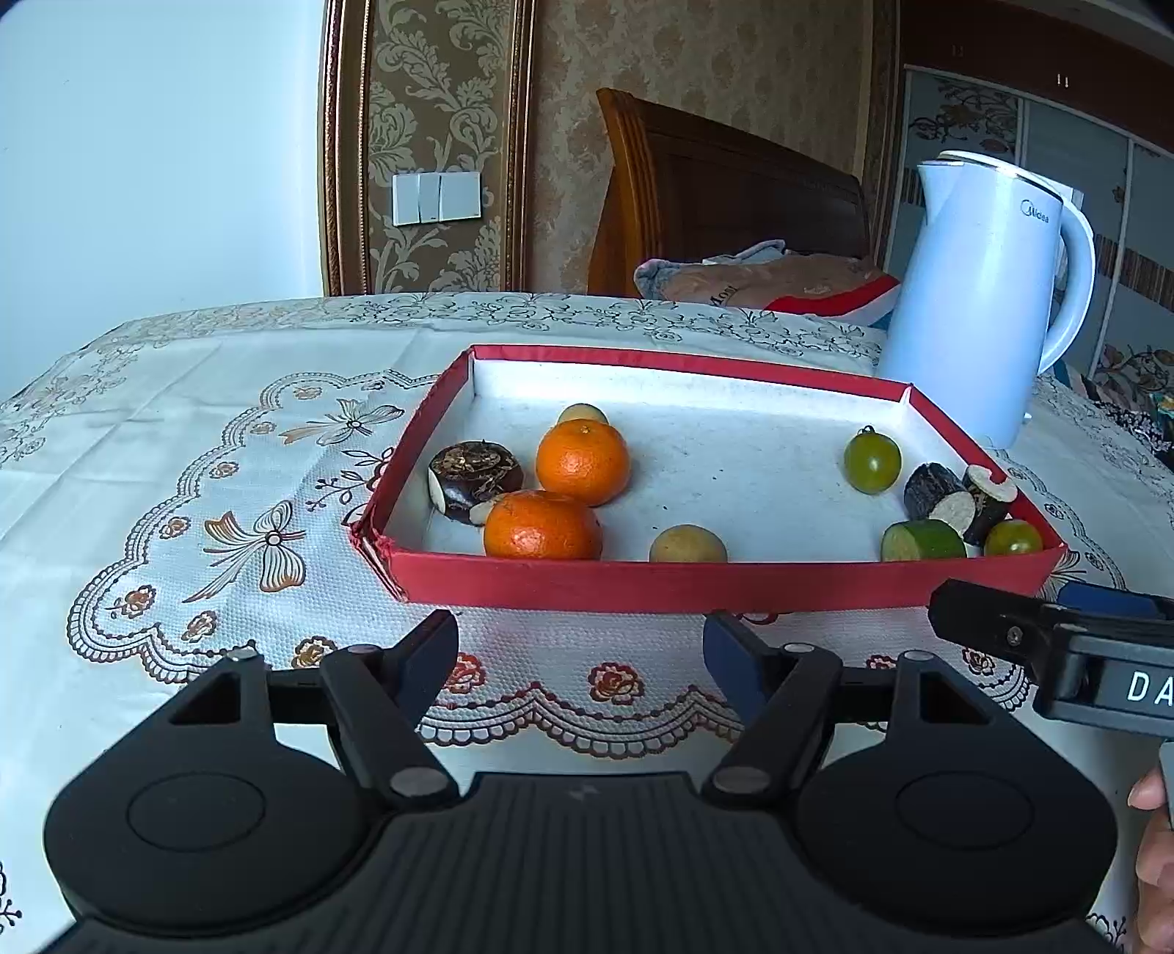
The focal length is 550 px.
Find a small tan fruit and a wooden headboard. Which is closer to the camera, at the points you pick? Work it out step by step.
Small tan fruit: at (679, 544), depth: about 20.0 cm
Wooden headboard: at (695, 187), depth: about 120.2 cm
Comparison: 20.0 < 120.2
Answer: small tan fruit
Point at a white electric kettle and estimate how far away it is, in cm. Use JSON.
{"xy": [972, 336], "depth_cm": 33.4}
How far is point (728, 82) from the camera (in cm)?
126.9
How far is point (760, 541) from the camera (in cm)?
24.2
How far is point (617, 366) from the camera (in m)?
0.34
